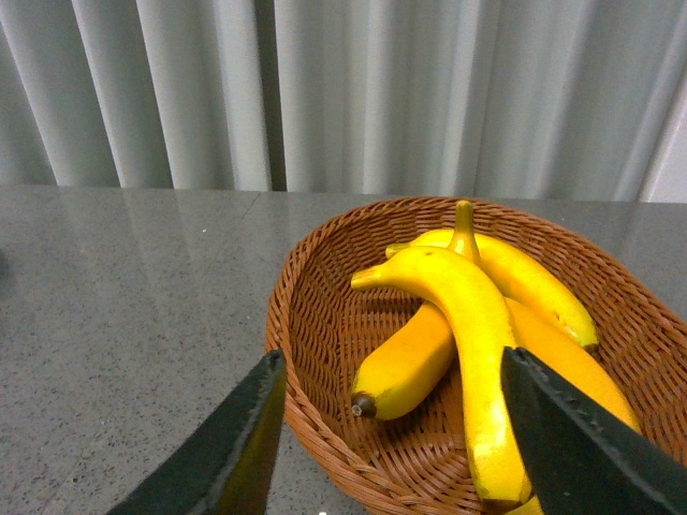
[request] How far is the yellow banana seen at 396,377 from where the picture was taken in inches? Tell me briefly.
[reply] Around 9.7 in.
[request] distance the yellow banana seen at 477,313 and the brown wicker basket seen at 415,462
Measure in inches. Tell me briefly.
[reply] It comes to 3.6 in.
